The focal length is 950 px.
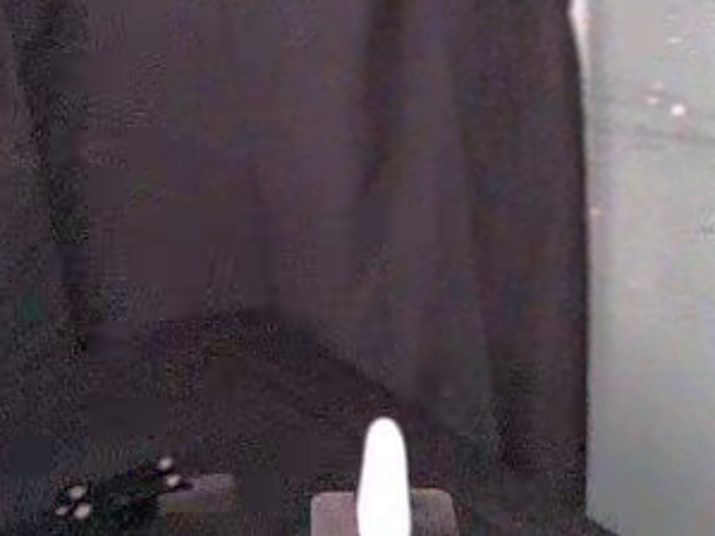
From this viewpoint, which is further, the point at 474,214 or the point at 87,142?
the point at 474,214

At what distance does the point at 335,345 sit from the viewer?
94.8cm

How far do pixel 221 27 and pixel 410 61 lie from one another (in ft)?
0.58

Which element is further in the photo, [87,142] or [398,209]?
[398,209]

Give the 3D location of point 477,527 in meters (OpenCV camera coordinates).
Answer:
(0.072, 0.157, 0.596)

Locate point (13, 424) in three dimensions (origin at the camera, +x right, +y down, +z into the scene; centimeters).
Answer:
(-27.2, 12.3, 74.7)

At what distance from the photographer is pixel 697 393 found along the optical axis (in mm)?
885

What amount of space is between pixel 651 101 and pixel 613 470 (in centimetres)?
39.1

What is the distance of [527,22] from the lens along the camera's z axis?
832 mm

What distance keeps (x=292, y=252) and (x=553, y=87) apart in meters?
0.29

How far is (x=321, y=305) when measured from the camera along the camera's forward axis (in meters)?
0.93

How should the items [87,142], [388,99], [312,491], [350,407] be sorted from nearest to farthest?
1. [312,491]
2. [350,407]
3. [87,142]
4. [388,99]

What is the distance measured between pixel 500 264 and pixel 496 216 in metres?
0.05

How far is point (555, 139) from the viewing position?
0.86 m

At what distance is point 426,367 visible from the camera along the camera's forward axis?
0.97 meters

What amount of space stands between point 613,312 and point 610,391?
86mm

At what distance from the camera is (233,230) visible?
2.892 ft

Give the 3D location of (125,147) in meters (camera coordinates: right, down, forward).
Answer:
(-0.202, -0.105, 0.805)

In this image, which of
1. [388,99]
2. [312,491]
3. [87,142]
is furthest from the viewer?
[388,99]

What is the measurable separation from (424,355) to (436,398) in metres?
0.05

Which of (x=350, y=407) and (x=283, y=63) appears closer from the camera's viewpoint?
(x=350, y=407)

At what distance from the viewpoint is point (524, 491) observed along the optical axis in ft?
2.06

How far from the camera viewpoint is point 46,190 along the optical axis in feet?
2.58
